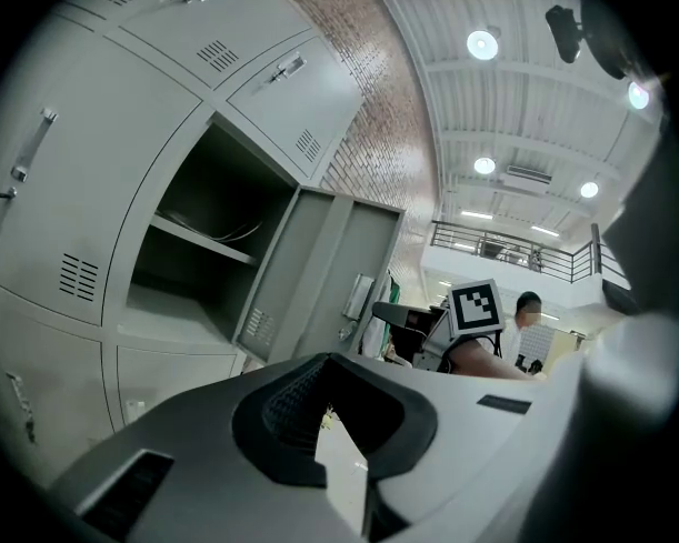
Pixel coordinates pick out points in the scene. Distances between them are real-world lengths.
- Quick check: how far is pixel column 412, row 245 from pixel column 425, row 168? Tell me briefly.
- Somewhere around 1.64 m.
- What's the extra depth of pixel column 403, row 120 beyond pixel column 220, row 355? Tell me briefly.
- Roughly 1.40 m farther from the camera.
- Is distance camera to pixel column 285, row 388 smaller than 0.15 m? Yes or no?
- yes
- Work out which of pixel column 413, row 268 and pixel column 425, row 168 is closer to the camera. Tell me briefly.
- Going with pixel column 425, row 168.
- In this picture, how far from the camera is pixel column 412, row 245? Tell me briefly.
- I'd estimate 3.19 m.
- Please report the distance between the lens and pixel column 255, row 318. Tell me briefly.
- Close to 0.35 m.
